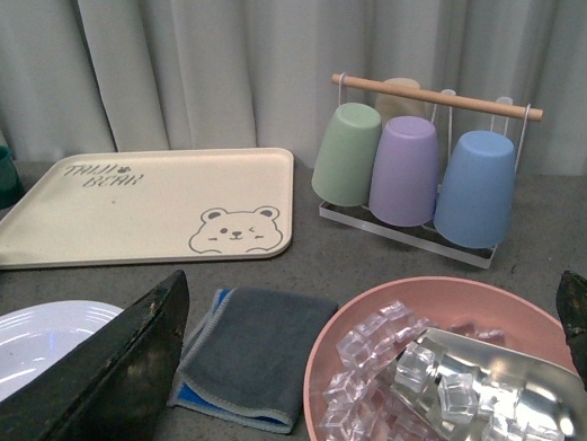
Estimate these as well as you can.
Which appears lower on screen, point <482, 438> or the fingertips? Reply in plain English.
In the picture, point <482, 438> appears lower than the fingertips.
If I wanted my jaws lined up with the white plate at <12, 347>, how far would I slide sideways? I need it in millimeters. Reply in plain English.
The left/right displacement of the white plate at <12, 347> relative to the tool tip is 292 millimeters to the left.
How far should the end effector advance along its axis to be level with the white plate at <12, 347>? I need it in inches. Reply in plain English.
The white plate at <12, 347> lies ahead of the gripper tips, along the gripper axis, by 7.7 inches.
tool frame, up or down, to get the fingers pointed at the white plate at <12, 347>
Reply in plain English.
In the gripper's frame, the vertical direction toward the white plate at <12, 347> is down.
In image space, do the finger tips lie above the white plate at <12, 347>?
Yes.
